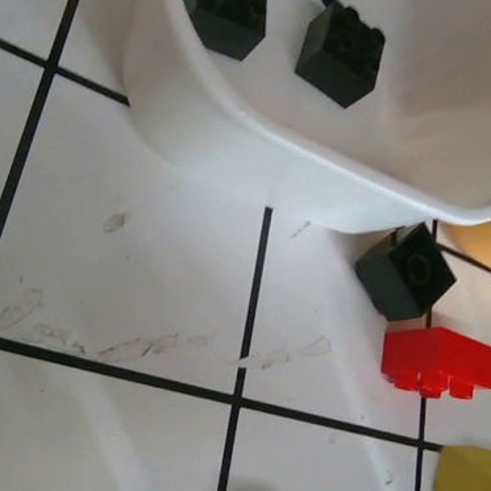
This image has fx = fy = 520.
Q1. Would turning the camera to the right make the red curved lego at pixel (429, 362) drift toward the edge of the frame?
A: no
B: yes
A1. A

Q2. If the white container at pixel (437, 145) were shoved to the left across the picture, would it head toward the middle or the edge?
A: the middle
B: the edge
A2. A

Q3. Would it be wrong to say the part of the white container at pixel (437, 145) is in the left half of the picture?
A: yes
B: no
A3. A

